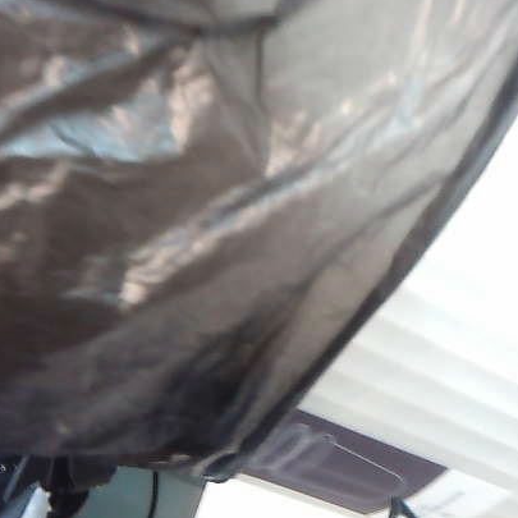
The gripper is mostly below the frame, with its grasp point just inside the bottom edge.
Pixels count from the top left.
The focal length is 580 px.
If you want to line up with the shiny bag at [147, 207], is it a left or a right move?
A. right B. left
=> B.
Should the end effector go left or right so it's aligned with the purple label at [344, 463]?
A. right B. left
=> A.
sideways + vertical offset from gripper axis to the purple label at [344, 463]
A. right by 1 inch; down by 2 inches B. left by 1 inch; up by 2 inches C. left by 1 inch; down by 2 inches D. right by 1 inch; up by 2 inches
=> A.
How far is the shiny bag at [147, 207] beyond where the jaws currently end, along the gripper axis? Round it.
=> 1 inch
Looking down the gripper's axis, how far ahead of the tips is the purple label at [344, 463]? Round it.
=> 2 inches
